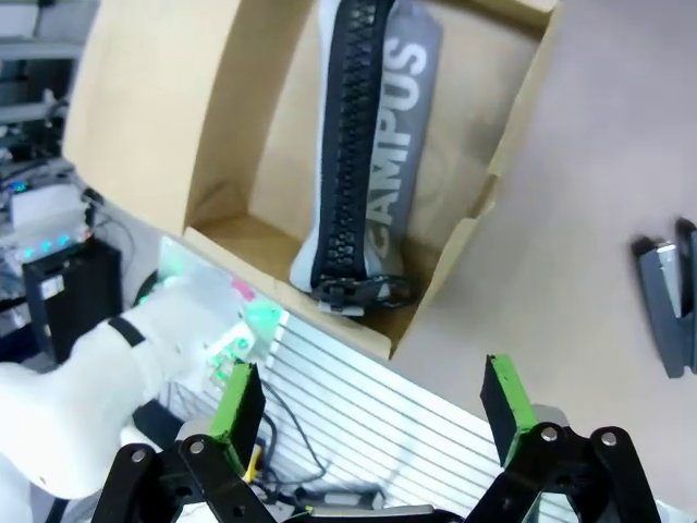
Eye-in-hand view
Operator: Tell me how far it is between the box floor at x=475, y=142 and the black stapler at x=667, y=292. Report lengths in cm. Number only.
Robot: 17.9
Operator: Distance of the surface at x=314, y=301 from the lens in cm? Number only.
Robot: 26.1
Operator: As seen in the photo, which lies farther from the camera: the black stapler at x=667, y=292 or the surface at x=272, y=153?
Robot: surface at x=272, y=153
